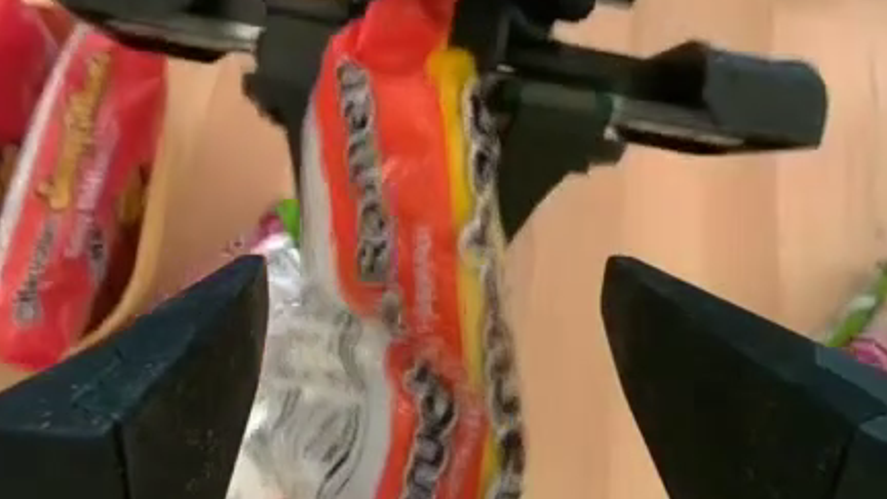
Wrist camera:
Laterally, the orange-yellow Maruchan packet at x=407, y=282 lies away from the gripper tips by 0.5cm to the left.
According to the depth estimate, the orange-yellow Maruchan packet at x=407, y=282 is 10.2cm from the camera.
